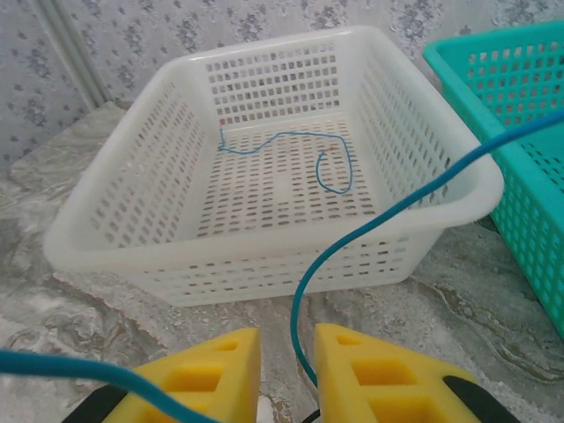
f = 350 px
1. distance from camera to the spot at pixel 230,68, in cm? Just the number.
43.7
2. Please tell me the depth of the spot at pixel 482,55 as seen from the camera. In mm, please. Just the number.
334
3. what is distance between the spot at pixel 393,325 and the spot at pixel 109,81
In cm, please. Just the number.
69.9
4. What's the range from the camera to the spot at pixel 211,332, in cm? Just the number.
25.8
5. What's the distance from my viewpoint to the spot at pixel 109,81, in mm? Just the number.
680
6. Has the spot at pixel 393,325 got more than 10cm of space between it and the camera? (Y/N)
Y
